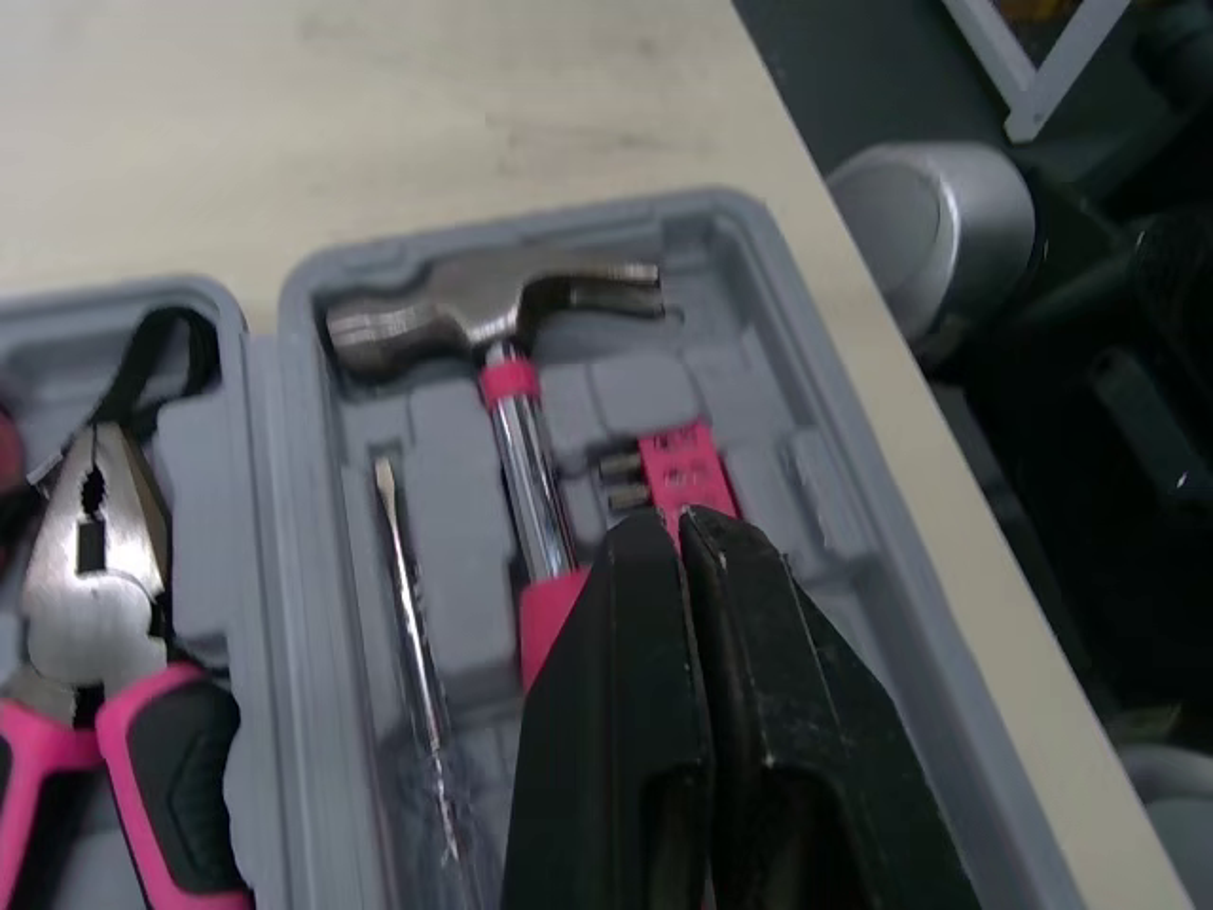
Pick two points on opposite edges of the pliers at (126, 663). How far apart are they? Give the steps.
Actual size ≈ 7.7 cm
Opposite edges: (126, 435), (126, 838)
Size in the image = 838 − 435 = 403 px
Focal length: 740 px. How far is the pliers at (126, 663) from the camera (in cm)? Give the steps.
Depth = focal length × actual size ÷ size in the image = 740 × 7.7 ÷ 403 = 14.1 cm
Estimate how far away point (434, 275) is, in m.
0.169
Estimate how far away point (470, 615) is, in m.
0.141
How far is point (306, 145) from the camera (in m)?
0.204
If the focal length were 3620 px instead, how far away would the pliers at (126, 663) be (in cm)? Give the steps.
Depth = focal length × actual size ÷ size in the image = 3620 × 7.7 ÷ 403 = 69.2 cm
